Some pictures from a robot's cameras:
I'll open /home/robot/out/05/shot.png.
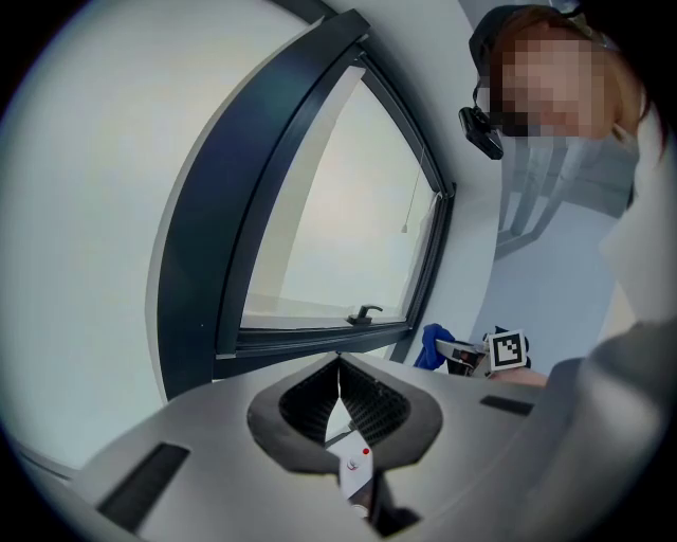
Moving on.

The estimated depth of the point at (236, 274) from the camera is 8.0 inches.
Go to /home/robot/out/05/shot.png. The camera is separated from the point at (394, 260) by 25.3 inches.
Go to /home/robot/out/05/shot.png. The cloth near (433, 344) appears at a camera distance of 12.0 inches.
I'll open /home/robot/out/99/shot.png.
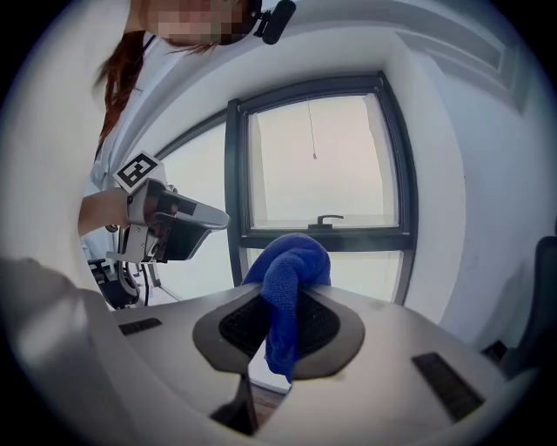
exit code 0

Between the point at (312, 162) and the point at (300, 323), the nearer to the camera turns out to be the point at (300, 323).
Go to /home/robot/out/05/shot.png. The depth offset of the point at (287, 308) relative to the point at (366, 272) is -6.6 inches.
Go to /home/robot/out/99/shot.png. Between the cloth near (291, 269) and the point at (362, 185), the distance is 26.2 inches.
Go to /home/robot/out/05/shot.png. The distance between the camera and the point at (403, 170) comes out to 21.6 inches.
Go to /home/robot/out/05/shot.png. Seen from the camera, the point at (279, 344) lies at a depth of 11.5 inches.
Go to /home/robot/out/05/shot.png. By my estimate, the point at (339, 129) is 12.9 inches from the camera.
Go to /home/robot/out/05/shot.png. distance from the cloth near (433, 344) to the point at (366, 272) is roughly 12.0 inches
